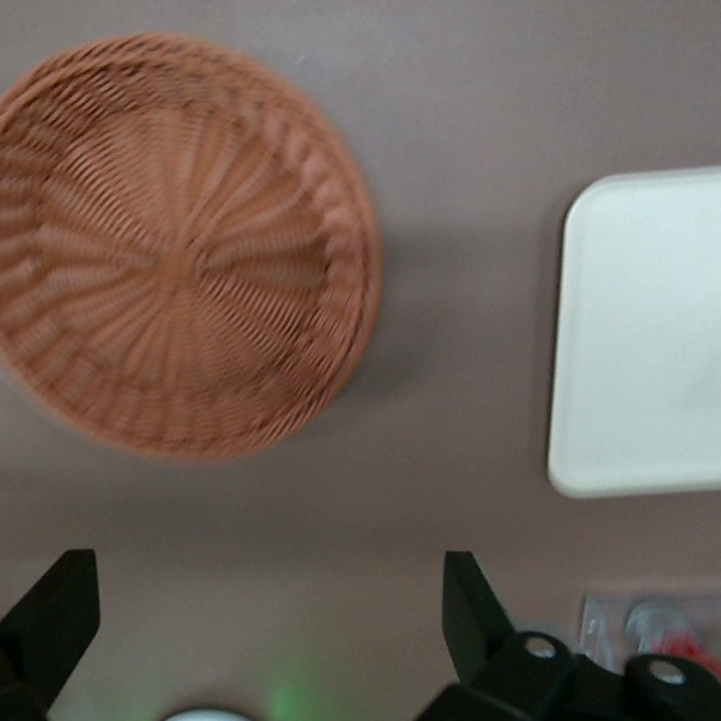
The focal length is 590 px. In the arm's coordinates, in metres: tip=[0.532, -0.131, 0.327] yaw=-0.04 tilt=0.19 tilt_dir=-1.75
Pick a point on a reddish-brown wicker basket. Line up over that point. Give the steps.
Reddish-brown wicker basket: pixel (171, 264)
Going straight down, the gripper lands at: (310, 301)
Gap right in the image ≈ -0.105 m
Gap up in the image ≈ 0.029 m
Image right, in the arm's axes = (cos(yaw), sin(yaw)) = (cos(-0.04), sin(-0.04)) = (0.999, -0.040)
Image up, in the arm's axes = (-sin(yaw), cos(yaw)) = (0.040, 0.999)
Move = gap right × image right + gap up × image up = -0.105 × (0.999, -0.040) + 0.029 × (0.040, 0.999) = (-0.104, 0.033) m
New position = tip + move = (0.532, -0.131) + (-0.104, 0.033) = (0.428, -0.098) m
Distance to move = √((-0.104)² + 0.033²) = 0.109 m
Already lined up (within 0.02 m)? 0.109 ≥ 0.02, so no
